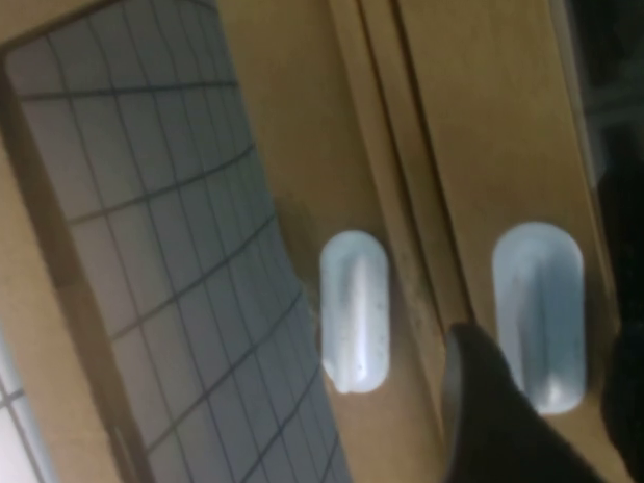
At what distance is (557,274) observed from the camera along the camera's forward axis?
11.6cm

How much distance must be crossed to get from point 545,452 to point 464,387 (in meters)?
0.02

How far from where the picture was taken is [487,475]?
70mm

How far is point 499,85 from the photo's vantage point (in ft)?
0.38

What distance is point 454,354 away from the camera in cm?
11.0

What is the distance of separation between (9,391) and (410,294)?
5.82 inches

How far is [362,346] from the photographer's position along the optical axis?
5.33 inches

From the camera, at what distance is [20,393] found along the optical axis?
0.690 ft

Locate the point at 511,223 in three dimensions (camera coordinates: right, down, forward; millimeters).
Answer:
(36, -3, 120)

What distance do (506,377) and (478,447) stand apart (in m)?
0.02

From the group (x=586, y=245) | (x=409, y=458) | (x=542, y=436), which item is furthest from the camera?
(x=409, y=458)

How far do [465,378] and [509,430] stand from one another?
16 millimetres

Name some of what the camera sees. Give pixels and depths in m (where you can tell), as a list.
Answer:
- white handle (540, 315): 0.118 m
- dark window (144, 253)

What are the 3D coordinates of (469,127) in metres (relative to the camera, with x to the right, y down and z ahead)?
(0.028, -0.021, 0.118)

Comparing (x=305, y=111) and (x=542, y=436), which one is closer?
(x=542, y=436)

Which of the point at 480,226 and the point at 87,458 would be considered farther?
the point at 87,458

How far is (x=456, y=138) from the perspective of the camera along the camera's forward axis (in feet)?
0.39

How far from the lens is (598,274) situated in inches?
4.63
